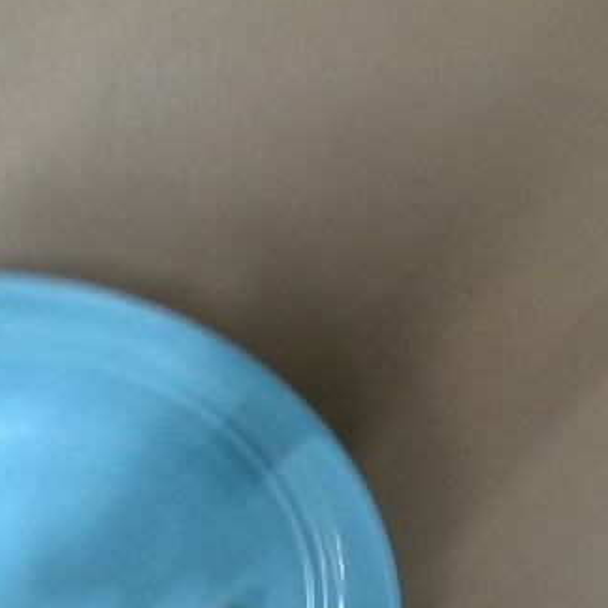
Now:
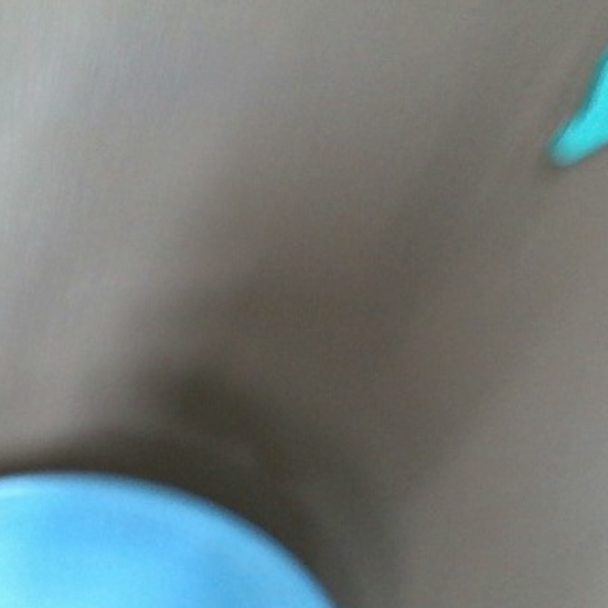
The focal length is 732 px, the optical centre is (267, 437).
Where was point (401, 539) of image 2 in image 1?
[462, 481]
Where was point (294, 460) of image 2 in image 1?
[355, 354]
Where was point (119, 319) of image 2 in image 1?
[177, 126]
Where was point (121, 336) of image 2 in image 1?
[175, 148]
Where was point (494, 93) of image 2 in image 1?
out of view
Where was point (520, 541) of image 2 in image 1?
[595, 507]
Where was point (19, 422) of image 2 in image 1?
[25, 239]
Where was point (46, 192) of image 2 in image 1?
out of view
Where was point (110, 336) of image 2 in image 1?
[161, 146]
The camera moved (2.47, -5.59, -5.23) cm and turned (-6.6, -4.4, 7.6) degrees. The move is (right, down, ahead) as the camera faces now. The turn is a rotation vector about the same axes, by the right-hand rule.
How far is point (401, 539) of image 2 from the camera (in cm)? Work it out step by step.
Same point in image 1: (462, 481)
Lens distortion: small
With the camera's turn undone = (462, 481) rotated by (6.6, 4.4, -7.6) degrees = (522, 366)
Disparity in y = 366 − 539 = -173 px
Pixels from centre = 366 − 437 = -71 px
Depth = (focal length × move down − pixels from centre × move ahead) ÷ disparity = (732 × (-5.59) − (-71) × (-5.23)) ÷ (-173) = (-4091.88 − 371.33) ÷ (-173) = -4463.21 ÷ (-173) = 25.8 cm
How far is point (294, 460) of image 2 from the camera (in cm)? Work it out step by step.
Same point in image 1: (355, 354)
Lens distortion: small
With the camera's turn undone = (355, 354) rotated by (6.6, 4.4, -7.6) degrees = (397, 251)
Disparity in y = 251 − 460 = -209 px
Pixels from centre = 251 − 437 = -186 px
Depth = (focal length × move down − pixels from centre × move ahead) ÷ disparity = (732 × (-5.59) − (-186) × (-5.23)) ÷ (-209) = (-4091.88 − 972.78) ÷ (-209) = -5064.66 ÷ (-209) = 24.2 cm
